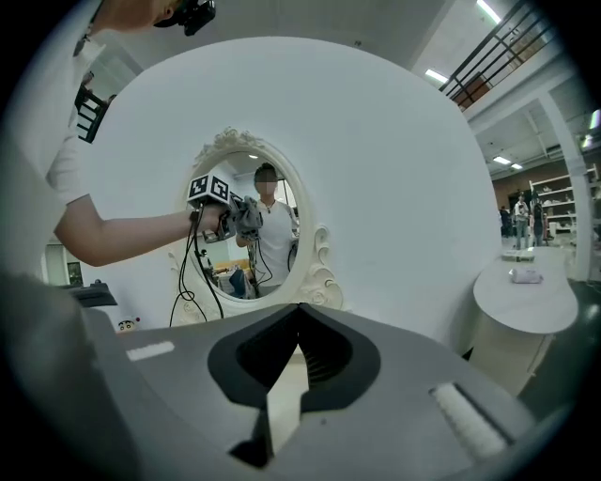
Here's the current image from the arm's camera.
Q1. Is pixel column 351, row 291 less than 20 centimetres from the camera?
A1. no

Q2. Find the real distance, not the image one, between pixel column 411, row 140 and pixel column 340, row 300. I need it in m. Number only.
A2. 0.745

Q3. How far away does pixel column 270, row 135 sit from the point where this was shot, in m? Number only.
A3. 0.449

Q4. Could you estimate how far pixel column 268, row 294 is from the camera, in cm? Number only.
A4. 48.8

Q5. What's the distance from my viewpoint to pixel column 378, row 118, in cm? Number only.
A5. 47.0

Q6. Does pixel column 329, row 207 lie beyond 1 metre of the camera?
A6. no

